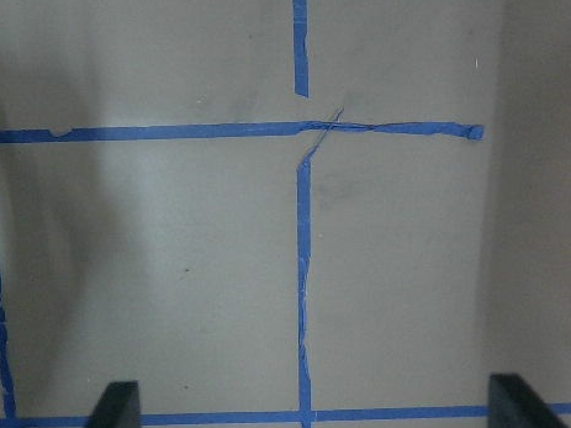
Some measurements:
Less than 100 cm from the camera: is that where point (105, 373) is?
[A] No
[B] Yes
B
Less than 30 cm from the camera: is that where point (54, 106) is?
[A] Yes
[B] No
B
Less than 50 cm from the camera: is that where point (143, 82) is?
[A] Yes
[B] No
A
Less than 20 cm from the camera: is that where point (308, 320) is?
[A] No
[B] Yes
A
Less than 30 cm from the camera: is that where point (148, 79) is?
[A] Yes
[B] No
B
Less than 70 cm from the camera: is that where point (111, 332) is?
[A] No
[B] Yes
B
